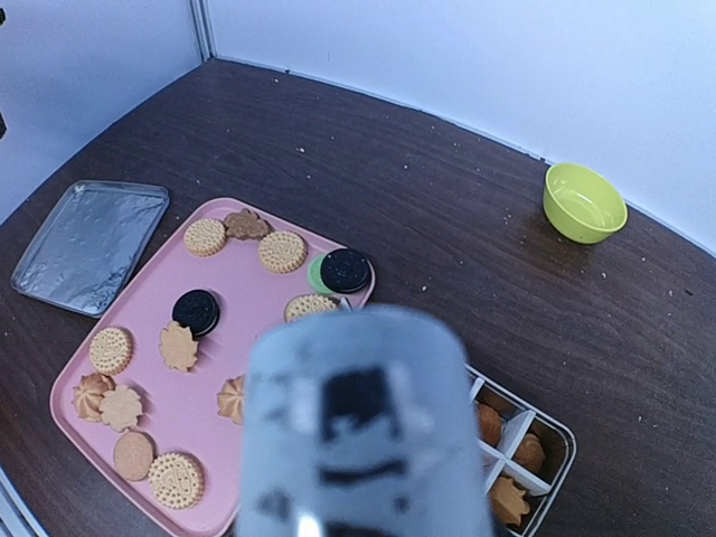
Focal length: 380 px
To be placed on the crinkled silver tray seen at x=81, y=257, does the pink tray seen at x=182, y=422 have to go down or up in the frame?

up

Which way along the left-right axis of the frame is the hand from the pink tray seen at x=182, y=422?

right

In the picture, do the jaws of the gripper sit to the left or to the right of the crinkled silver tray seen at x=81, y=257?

right

